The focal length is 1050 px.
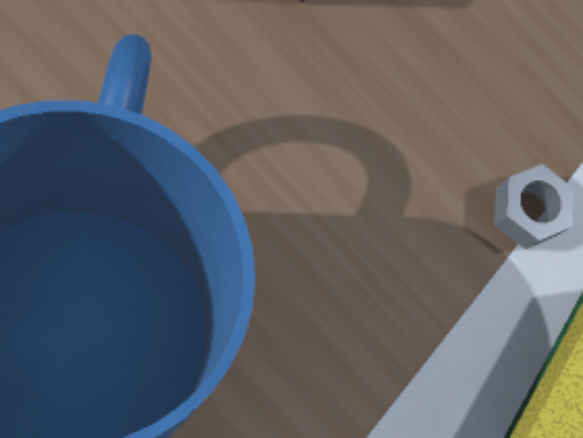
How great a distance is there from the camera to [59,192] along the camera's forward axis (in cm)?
33.4

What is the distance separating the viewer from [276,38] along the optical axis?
15.39 inches

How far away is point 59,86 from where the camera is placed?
37.1 centimetres

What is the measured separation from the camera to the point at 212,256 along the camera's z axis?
0.311 m

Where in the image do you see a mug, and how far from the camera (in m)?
(63, 279), 0.349 m

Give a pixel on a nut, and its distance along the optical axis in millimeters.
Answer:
(550, 198), 385 millimeters

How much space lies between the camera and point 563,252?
38.8cm
